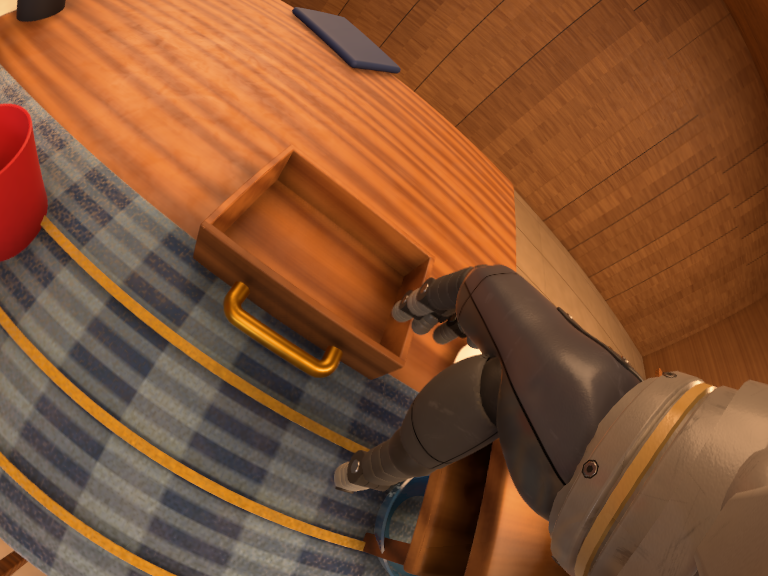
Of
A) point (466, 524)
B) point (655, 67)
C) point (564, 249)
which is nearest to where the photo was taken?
point (466, 524)

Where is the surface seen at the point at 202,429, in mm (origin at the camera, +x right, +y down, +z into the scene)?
(-145, 113, 222)

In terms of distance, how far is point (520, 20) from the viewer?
6.657 ft

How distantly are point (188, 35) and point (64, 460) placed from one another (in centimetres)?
66.1

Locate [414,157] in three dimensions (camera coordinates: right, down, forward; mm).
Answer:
(61, -262, 629)

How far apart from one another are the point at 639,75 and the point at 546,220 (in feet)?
6.320

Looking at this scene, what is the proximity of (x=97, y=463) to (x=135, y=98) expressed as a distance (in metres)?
0.428

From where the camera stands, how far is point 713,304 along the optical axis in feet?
10.353

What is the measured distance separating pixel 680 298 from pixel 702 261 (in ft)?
2.283

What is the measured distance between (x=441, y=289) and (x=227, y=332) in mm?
204

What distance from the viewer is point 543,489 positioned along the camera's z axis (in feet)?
0.202

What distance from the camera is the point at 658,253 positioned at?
10.117 feet

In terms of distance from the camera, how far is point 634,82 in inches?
78.73

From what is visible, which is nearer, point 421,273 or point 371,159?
point 421,273

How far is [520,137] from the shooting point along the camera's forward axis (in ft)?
9.314

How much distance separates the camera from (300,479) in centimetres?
25.0

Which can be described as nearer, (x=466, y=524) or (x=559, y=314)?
(x=559, y=314)

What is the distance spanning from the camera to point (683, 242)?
9.302 ft

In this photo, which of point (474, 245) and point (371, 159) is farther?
point (474, 245)

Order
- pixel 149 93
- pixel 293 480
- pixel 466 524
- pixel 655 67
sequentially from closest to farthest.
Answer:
pixel 466 524, pixel 293 480, pixel 149 93, pixel 655 67

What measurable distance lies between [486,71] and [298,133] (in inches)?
113.01

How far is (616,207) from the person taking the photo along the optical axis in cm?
294.8

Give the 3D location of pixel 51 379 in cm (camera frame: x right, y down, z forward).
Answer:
(-25.3, 7.0, 15.5)
